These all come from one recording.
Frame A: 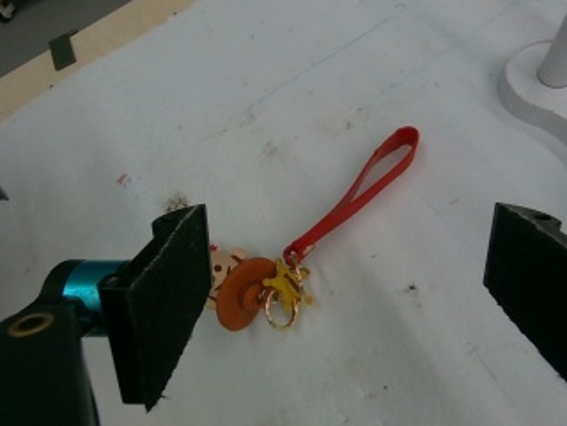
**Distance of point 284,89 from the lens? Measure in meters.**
0.279m

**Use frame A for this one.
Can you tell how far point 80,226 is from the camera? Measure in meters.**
0.270m

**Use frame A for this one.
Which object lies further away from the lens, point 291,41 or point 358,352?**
point 291,41

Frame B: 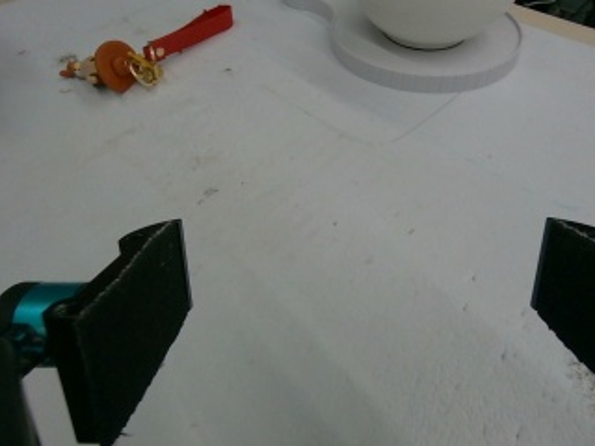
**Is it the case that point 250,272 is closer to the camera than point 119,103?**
yes

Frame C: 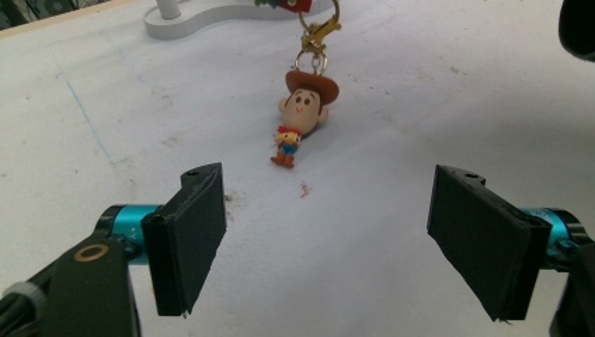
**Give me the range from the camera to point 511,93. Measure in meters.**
0.258m

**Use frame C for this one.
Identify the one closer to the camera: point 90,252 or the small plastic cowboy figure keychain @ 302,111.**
point 90,252

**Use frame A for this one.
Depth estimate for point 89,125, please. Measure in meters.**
0.309m

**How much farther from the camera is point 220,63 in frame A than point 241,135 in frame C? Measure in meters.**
0.076m

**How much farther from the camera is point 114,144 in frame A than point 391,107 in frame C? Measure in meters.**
0.047m

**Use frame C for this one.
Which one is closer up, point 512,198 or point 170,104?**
point 512,198

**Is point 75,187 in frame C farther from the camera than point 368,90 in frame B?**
no

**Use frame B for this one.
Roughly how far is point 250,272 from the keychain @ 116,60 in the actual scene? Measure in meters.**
0.220m

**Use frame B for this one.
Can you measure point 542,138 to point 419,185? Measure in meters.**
0.103m

